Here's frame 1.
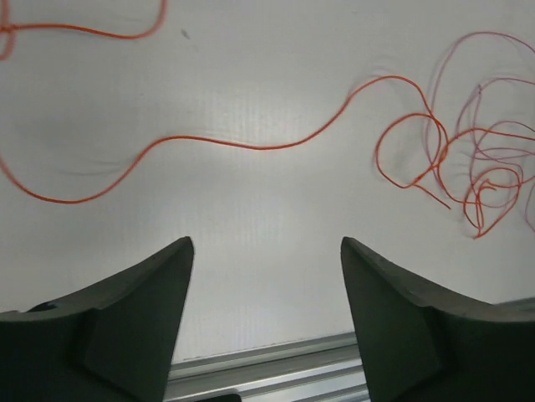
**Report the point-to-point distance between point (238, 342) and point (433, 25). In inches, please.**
13.3

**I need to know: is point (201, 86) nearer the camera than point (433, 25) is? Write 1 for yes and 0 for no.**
1

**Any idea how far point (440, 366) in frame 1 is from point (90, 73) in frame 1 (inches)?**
9.5

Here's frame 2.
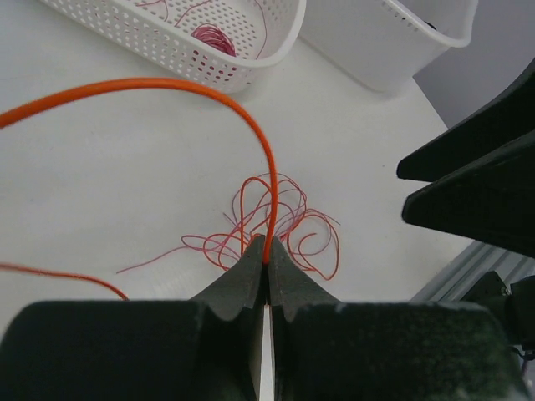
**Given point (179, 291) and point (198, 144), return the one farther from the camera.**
point (198, 144)

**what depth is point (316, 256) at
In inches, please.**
16.3

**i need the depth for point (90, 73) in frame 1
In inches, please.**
8.3

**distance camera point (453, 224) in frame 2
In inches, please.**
5.8

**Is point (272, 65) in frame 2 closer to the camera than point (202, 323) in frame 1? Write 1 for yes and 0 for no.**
0

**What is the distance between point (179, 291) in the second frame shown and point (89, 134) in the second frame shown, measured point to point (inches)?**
7.8

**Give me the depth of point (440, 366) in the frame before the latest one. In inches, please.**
2.5

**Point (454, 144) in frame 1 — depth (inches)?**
13.0

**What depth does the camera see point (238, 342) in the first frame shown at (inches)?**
12.4

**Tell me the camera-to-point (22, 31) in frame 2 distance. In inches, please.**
14.5

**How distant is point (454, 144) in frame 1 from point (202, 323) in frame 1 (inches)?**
11.9

